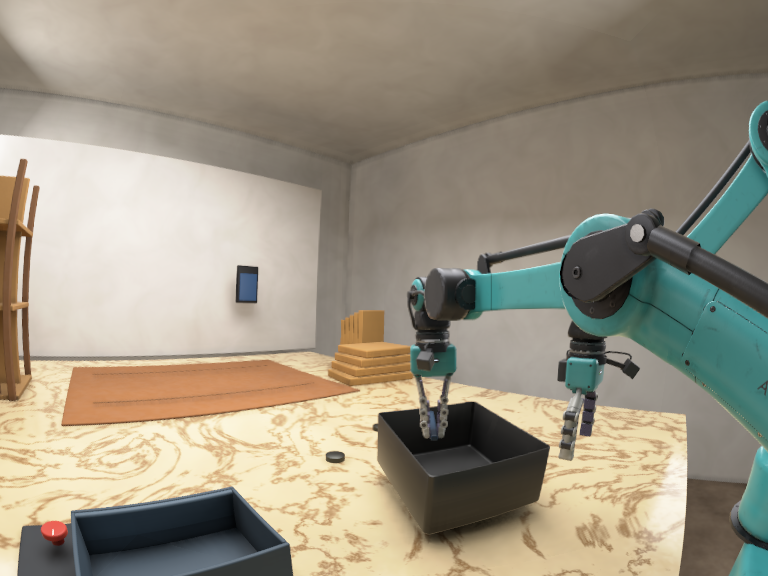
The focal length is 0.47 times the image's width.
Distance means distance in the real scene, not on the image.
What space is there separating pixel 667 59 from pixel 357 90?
7.605 feet

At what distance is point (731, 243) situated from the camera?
1564mm

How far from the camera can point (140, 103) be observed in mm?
2392

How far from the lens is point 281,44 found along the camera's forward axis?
1.933m

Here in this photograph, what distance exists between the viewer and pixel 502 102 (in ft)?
8.530

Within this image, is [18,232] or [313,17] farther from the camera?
[313,17]

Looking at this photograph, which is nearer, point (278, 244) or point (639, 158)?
point (639, 158)

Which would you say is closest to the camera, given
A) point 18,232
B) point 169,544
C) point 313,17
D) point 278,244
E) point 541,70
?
point 169,544

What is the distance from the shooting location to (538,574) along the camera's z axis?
17.57 inches

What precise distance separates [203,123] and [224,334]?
2005mm

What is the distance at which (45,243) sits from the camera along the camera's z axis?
1.630 m

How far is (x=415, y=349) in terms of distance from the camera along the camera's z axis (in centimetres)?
64.7

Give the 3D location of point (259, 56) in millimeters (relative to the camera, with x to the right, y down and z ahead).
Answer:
(-849, -1579, 2041)

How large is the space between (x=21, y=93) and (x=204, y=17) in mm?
1956

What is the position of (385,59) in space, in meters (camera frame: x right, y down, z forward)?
(0.010, -1.551, 2.143)

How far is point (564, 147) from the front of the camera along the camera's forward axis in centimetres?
243.6

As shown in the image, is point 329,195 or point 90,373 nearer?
point 90,373

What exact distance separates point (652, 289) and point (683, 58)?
2.666 m

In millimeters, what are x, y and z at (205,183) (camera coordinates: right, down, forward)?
(-1357, -794, 2468)

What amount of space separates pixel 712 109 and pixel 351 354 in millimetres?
2983

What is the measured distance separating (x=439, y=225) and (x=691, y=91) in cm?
247.6

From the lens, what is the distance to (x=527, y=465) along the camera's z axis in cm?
62.7

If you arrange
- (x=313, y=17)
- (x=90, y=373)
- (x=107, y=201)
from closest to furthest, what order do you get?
1. (x=90, y=373)
2. (x=313, y=17)
3. (x=107, y=201)
